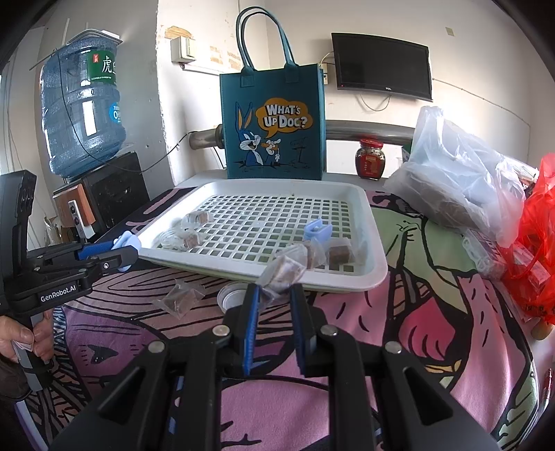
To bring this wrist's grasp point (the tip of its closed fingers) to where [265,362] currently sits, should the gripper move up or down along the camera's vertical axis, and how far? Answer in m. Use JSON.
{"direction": "down", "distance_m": 0.065}

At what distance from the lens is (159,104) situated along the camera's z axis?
450 millimetres

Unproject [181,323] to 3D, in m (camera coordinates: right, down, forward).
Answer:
(-0.091, 0.087, 0.180)

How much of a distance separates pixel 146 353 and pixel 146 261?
0.818 feet

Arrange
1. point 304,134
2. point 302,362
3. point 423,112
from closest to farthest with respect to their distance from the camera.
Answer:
point 302,362 → point 423,112 → point 304,134

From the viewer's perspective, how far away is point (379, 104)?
1.21 m

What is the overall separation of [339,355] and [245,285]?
156mm

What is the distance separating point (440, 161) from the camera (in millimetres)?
290

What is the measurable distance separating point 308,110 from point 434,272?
1.372ft

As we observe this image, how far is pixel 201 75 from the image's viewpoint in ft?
1.89

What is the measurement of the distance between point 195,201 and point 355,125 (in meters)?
0.45

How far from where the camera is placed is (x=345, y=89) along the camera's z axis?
1.18 meters

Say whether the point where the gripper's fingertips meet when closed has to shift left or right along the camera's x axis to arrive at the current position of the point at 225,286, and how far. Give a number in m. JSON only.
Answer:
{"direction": "left", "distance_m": 0.049}

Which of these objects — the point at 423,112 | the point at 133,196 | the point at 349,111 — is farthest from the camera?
the point at 349,111

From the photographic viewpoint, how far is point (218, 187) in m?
0.42

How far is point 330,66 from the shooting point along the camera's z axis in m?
1.14

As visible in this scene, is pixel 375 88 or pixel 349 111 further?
pixel 349 111

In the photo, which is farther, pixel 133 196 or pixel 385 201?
pixel 133 196

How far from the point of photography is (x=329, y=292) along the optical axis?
0.669ft

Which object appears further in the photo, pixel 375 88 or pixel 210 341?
pixel 375 88

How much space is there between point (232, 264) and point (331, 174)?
0.45 metres

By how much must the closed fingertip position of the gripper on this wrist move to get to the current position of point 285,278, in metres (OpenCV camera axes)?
(0.005, -0.011, -0.006)

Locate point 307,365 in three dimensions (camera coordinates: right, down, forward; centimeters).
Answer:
(1.2, 4.6, 6.5)

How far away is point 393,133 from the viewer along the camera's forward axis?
467 mm

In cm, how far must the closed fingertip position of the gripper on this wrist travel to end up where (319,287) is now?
5.5

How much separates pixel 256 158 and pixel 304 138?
133mm

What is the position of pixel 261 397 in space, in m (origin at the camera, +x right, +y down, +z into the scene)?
(-0.010, 0.117, 0.120)
